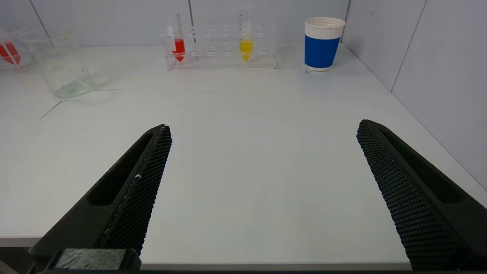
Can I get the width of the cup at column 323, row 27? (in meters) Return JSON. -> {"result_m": 0.062}
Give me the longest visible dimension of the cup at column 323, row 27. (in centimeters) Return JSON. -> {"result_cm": 11.3}
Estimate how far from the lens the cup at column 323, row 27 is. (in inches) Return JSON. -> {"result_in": 17.9}
